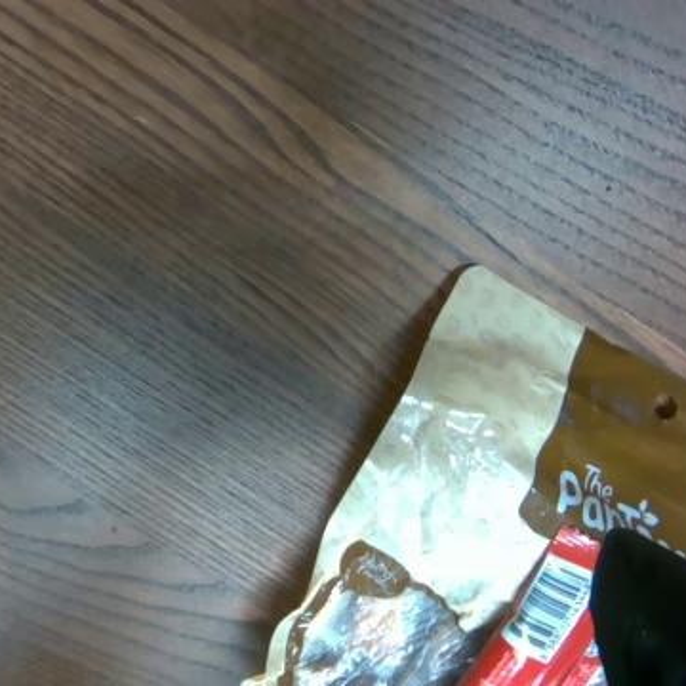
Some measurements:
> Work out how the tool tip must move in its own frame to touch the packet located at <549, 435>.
8.9 cm right, then 3.4 cm down, then 8.5 cm forward
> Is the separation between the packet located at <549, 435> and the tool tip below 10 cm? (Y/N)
N
